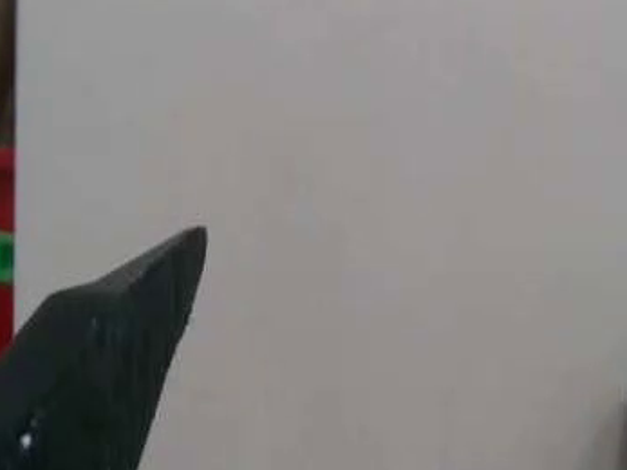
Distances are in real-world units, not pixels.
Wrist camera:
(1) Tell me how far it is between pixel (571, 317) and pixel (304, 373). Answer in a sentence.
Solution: Taking depth into account, pixel (571, 317) and pixel (304, 373) are 19.9 centimeters apart.
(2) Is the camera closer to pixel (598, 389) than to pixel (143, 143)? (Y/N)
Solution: Y
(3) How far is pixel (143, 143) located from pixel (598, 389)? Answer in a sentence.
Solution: A straight line from pixel (143, 143) to pixel (598, 389) would be 36.3 centimeters long.
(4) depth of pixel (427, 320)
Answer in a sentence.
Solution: Along the camera's viewing axis, pixel (427, 320) is 42.3 centimeters out.
